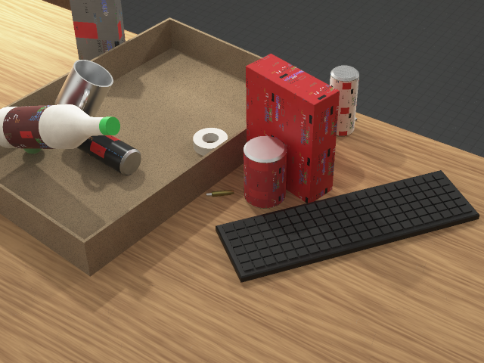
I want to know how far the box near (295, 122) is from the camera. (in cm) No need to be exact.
139 cm or so.
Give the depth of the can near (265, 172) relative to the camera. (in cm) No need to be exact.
I'd estimate 141 cm.
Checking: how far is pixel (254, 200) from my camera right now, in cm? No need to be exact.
I'd say 145 cm.
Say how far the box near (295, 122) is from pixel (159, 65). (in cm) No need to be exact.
approx 53 cm
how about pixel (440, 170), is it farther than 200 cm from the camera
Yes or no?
no
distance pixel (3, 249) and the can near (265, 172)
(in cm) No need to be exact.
Somewhere around 46 cm.
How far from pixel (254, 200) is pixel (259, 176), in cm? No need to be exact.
About 6 cm apart.
